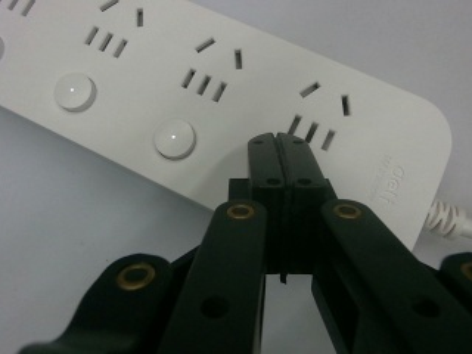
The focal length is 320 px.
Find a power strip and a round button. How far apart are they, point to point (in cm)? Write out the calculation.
Power strip: pixel (148, 77), depth ≈ 11.7 cm
Round button: pixel (174, 134), depth ≈ 11.2 cm
Gap in the image plane ≈ 2.5 cm
Depth gap = 11.7 - 11.2 = 0.5 cm
Distance = √(gap in the image plane² + depth gap²) = √(2.5² + 0.5²) = 2.5 cm
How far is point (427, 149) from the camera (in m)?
0.109
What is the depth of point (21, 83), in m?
0.119
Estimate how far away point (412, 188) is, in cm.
10.6
